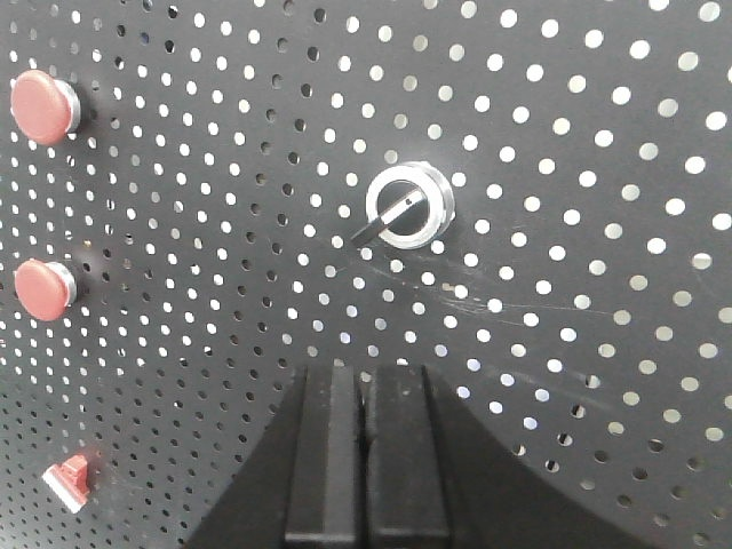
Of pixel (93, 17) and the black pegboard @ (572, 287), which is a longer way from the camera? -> pixel (93, 17)
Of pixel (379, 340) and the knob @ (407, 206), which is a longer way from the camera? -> pixel (379, 340)
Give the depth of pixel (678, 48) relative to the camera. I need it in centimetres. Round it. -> approx. 21 centimetres
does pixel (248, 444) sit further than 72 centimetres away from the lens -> no
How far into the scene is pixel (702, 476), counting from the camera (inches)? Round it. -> approx. 10 inches
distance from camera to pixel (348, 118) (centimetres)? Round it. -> approx. 27 centimetres
